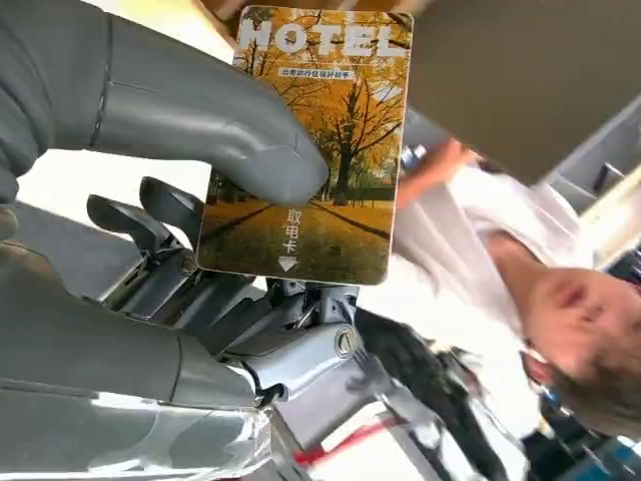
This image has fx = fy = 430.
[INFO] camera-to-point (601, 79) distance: 309 millimetres
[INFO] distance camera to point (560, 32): 347 millimetres
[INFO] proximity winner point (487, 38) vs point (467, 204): Point (487, 38)
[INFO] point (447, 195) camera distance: 692 millimetres
